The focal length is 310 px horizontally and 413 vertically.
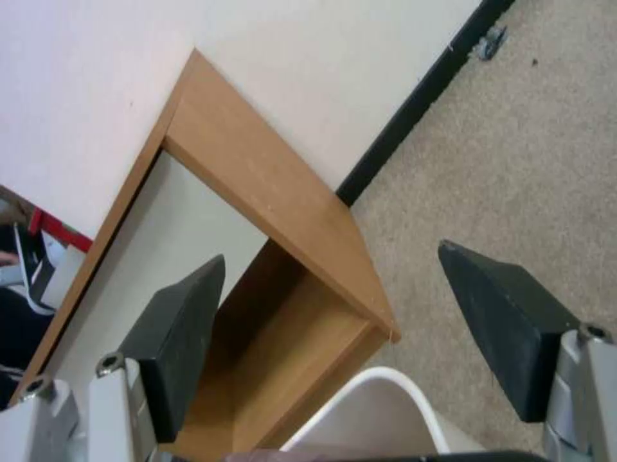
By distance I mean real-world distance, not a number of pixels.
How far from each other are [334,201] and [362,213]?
77 millimetres

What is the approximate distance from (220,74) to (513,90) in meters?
0.582

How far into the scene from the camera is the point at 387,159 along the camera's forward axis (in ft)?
2.603

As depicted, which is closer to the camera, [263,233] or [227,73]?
[263,233]

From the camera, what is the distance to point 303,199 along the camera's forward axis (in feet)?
1.927

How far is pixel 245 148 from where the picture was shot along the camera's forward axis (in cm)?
51.0

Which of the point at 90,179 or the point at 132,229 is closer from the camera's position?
the point at 132,229

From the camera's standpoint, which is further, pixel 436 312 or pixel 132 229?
pixel 436 312

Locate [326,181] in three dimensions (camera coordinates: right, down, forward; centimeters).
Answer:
(4.3, -9.9, 81.2)

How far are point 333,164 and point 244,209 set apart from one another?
1.421 feet

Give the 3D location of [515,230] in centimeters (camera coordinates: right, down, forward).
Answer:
(32.3, -0.2, 48.7)

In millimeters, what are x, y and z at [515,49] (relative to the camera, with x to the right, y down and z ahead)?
(422, -281, 637)

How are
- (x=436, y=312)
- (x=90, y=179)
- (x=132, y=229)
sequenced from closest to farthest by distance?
(x=132, y=229) → (x=436, y=312) → (x=90, y=179)

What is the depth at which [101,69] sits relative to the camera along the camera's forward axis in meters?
0.600

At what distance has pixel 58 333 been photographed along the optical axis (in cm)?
39.6

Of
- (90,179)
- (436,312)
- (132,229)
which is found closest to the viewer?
(132,229)

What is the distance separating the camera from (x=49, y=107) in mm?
609

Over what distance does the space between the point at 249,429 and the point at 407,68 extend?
70.0cm

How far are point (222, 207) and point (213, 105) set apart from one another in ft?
0.595

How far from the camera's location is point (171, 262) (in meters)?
0.411

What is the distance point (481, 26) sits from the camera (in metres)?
0.719

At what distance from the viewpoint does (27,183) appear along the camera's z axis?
66.0 cm

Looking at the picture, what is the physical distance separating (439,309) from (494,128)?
294mm
